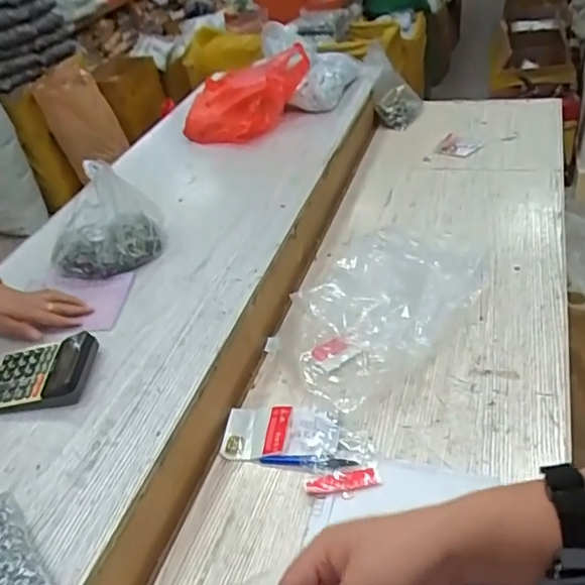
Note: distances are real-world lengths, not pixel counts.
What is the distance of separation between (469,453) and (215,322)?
1.268 feet

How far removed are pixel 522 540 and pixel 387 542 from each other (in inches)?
3.32

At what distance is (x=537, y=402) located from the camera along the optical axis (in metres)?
0.73

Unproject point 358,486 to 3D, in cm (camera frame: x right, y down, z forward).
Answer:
(7.9, 23.2, 67.8)

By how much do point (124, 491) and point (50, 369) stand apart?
8.91 inches

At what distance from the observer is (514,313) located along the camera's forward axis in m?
0.85

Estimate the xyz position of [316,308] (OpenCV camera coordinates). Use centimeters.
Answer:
(3.4, 2.2, 81.7)

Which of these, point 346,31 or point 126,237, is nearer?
point 126,237

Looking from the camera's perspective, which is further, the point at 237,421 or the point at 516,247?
the point at 516,247

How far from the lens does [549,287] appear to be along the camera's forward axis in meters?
0.89

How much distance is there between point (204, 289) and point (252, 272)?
0.266 ft

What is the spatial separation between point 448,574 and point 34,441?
53.7 cm

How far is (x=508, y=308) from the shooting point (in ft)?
2.81

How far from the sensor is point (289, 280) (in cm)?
98.8

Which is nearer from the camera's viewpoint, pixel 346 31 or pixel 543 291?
pixel 543 291

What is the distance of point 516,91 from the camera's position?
94.08 inches

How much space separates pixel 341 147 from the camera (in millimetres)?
1166

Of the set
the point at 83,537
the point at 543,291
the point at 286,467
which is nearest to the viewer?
the point at 83,537

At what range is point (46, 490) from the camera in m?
0.65

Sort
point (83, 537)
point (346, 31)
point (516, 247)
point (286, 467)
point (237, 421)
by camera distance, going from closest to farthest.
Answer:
point (83, 537) → point (286, 467) → point (237, 421) → point (516, 247) → point (346, 31)

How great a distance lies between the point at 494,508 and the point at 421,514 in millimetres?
48

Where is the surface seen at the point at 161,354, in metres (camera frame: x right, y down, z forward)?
(-0.182, 0.087, 0.793)

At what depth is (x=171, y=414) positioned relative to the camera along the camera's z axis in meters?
0.70
